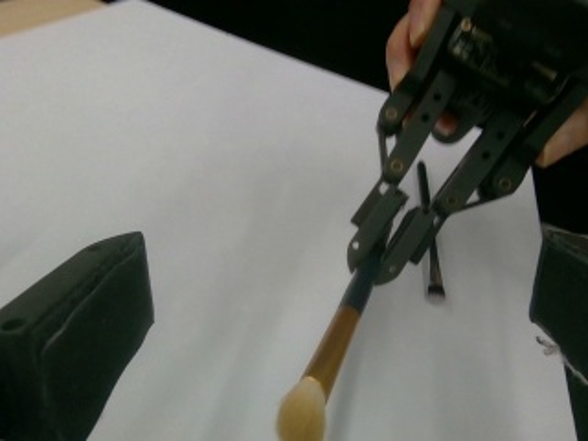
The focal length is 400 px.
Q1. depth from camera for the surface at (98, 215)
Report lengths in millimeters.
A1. It's roughly 239mm from the lens.

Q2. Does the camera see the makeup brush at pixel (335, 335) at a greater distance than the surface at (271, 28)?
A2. no

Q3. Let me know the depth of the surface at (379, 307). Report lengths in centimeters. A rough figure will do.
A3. Close to 24cm.

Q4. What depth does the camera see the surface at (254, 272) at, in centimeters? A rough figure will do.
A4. 24cm from the camera.

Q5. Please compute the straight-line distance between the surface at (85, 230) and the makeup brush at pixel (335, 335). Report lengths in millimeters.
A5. Close to 182mm.

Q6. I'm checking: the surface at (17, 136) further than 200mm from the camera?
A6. yes

